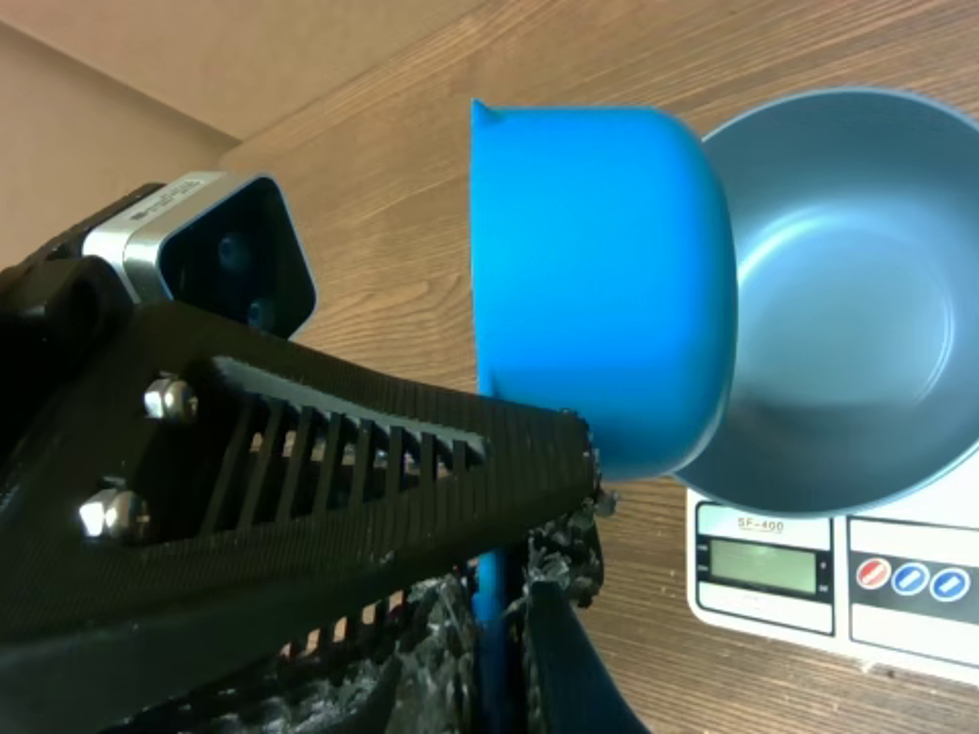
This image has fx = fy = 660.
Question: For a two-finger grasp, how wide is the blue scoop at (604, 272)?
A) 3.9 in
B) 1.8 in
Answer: B) 1.8 in

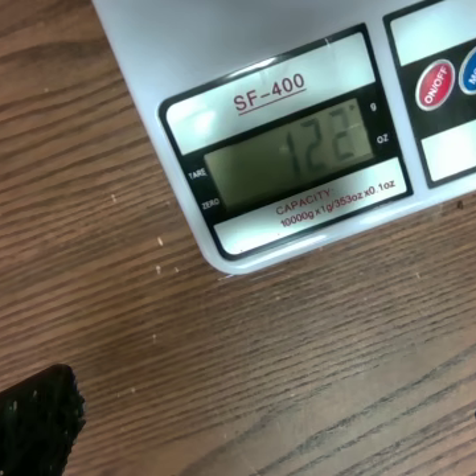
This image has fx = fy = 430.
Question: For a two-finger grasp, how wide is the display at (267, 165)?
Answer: 0.8 in

